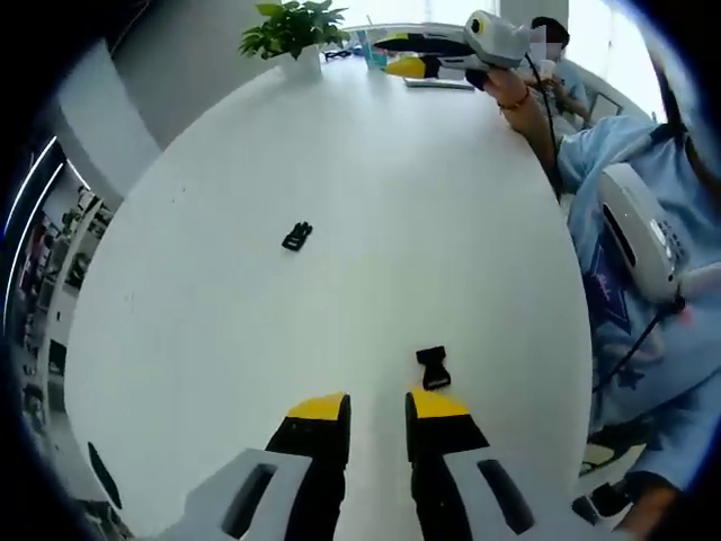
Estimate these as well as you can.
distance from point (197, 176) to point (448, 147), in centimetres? roughly 45.1 centimetres
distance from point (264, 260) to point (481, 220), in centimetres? roughly 21.8 centimetres
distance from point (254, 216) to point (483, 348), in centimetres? roughly 27.4 centimetres
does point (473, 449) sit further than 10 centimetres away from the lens no
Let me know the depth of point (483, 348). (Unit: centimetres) roughly 16.1 centimetres
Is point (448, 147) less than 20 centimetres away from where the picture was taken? no
